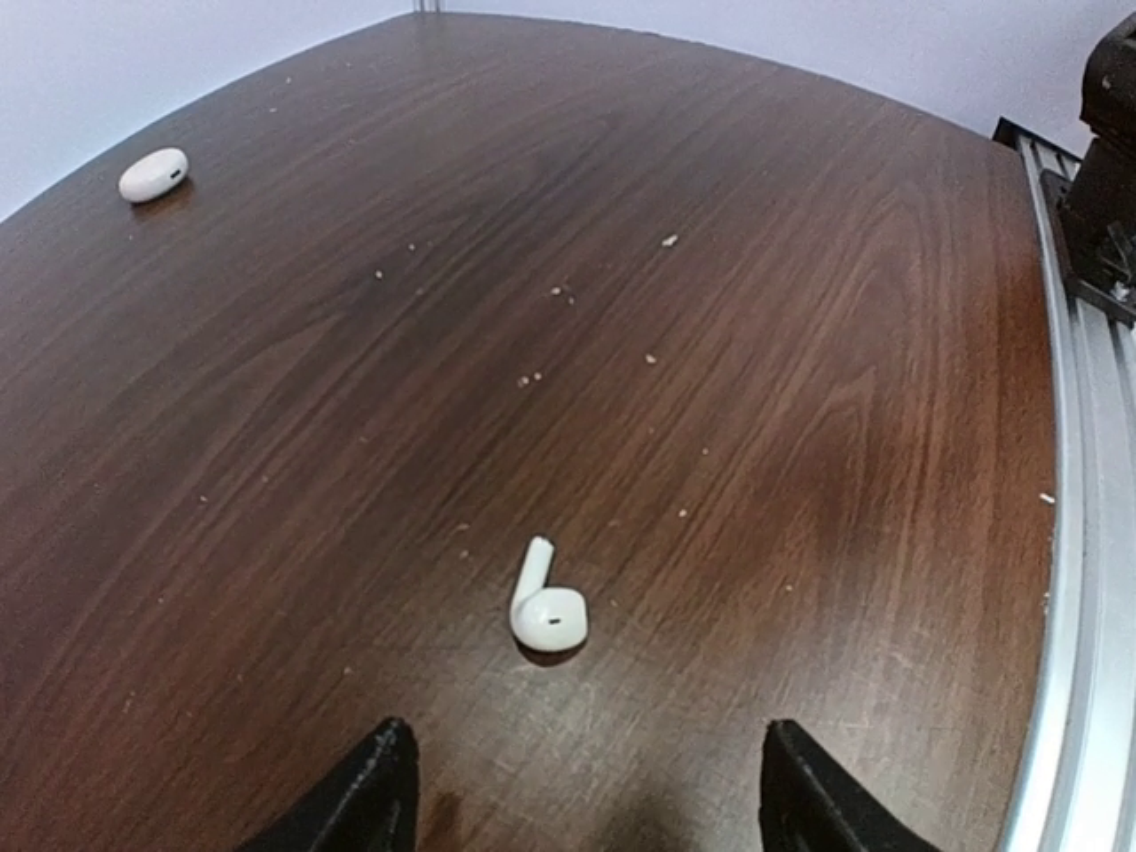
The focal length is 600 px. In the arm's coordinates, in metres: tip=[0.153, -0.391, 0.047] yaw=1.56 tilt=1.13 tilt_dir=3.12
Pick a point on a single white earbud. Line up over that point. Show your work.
Single white earbud: at (547, 606)
Spot straight below the gripper: (586, 782)
Gap right in the picture: about -0.009 m
Gap up in the picture: about 0.040 m
Picture right, in the arm's axes = (cos(yaw), sin(yaw)) = (cos(1.56), sin(1.56)) = (0.011, 1.000)
Picture up, in the arm's axes = (-sin(yaw), cos(yaw)) = (-1.000, 0.011)
Move = gap right * picture right + gap up * picture up = -0.009 * (0.011, 1.000) + 0.040 * (-1.000, 0.011) = (-0.040, -0.009) m
Goal = tip + move = (0.153, -0.391) + (-0.040, -0.009) = (0.113, -0.400) m
Distance to move = sqrt((-0.040)^2 + (-0.009)^2) = 0.041 m
Already lined up (within 0.02 m)? 0.041 >= 0.02, so no
